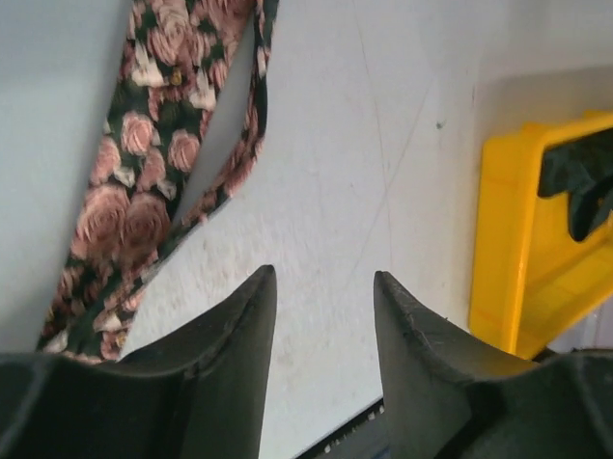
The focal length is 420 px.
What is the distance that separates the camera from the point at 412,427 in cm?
7.6

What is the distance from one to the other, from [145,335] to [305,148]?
154 mm

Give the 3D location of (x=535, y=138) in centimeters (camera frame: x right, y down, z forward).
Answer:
(18.8, -7.5, 32.9)

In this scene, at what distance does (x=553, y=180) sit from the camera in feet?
1.399

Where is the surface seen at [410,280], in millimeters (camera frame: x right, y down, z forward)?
(97, 47, 381)

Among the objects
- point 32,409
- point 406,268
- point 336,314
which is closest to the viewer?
point 32,409

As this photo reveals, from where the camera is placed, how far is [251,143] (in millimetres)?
241

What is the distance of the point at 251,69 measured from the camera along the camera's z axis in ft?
0.795

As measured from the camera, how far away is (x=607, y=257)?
58.1 centimetres

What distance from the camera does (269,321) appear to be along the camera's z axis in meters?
0.128

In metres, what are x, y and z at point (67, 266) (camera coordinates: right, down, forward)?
(-0.120, 0.019, 0.214)

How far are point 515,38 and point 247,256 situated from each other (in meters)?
0.313

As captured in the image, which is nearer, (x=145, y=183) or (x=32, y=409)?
(x=32, y=409)

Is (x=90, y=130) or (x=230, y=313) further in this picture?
(x=90, y=130)

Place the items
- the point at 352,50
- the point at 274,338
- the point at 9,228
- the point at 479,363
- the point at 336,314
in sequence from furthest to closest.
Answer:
1. the point at 336,314
2. the point at 274,338
3. the point at 352,50
4. the point at 9,228
5. the point at 479,363

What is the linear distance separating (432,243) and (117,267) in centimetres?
27.0

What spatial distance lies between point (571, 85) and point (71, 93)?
480 mm

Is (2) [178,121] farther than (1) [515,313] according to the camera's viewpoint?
No

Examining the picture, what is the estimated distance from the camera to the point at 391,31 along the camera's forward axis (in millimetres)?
290

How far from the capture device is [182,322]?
265 millimetres

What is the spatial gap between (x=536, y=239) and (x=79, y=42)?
496mm

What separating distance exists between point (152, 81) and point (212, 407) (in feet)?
0.626

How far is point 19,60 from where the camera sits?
0.612 feet
